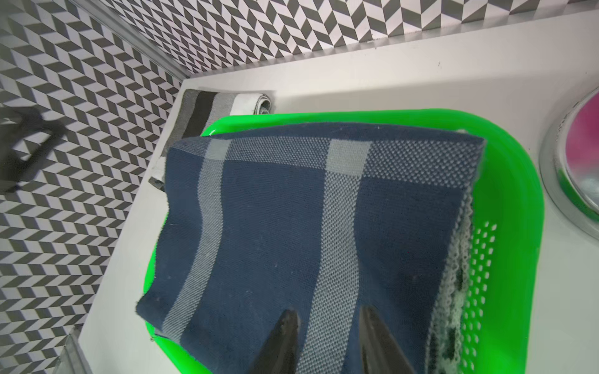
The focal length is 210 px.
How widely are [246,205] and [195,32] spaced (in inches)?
18.54

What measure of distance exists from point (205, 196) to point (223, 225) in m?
0.036

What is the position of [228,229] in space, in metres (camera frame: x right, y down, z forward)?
(-0.069, 0.039, 0.205)

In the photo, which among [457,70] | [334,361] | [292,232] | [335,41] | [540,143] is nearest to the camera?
[334,361]

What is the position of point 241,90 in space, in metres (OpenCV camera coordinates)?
(-0.129, -0.198, 0.476)

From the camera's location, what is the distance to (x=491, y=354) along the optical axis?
119mm

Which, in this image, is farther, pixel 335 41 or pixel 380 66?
pixel 335 41

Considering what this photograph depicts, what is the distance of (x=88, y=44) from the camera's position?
509 millimetres

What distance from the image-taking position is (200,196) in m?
0.222

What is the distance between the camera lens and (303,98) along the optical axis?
1.233ft

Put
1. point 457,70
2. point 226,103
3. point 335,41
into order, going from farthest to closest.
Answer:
point 226,103 → point 335,41 → point 457,70

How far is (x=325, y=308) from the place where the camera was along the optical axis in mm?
140

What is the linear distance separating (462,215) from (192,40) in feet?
2.015

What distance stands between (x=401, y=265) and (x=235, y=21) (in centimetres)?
47.7

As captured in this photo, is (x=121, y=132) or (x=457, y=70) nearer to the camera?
(x=457, y=70)

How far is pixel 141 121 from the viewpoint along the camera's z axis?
24.42 inches

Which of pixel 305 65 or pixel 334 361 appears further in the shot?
pixel 305 65

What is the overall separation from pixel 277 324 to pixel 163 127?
753 mm

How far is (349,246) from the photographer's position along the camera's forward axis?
5.44 inches

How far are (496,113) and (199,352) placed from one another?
1.225ft

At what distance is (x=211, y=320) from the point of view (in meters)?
0.190

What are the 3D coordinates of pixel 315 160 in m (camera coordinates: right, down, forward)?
(0.012, -0.018, 0.155)

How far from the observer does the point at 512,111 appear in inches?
8.74
